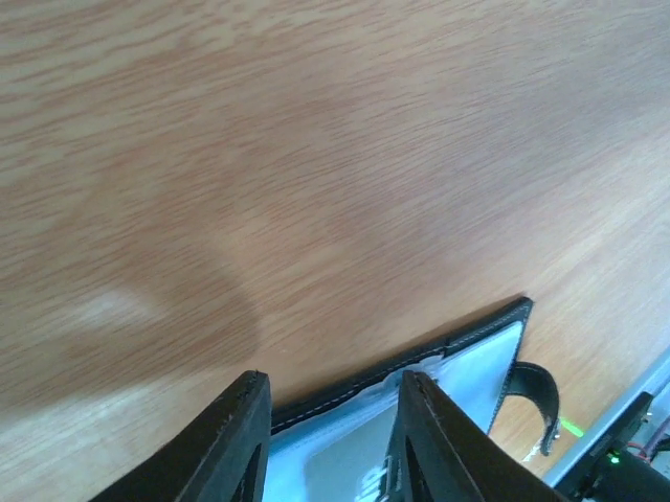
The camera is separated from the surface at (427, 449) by 0.072 metres.
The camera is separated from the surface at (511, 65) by 0.113 metres.
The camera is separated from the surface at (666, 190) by 0.231 metres.
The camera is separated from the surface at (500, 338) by 0.165 metres.
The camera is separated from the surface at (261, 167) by 0.083 metres.
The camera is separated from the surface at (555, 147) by 0.145 metres.
